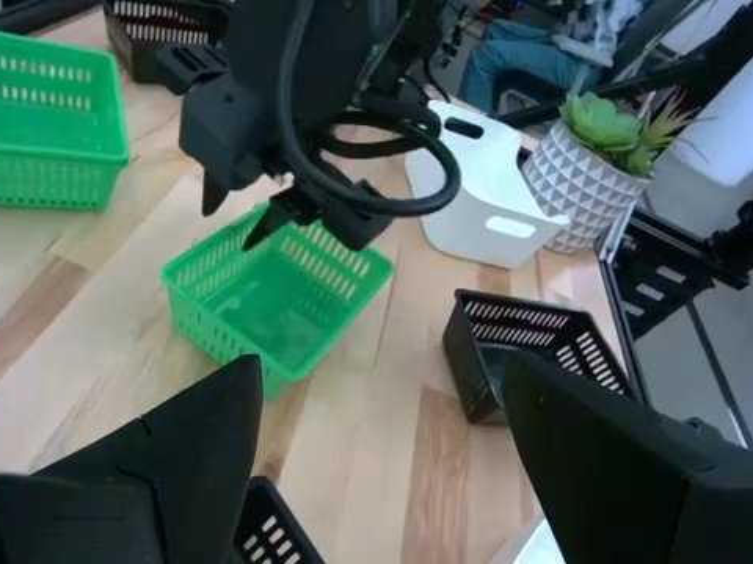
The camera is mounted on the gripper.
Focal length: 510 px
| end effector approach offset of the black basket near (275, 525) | 107 millimeters |
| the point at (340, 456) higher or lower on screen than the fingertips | Lower |
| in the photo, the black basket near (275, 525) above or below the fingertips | Below |
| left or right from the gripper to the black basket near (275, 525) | Left |
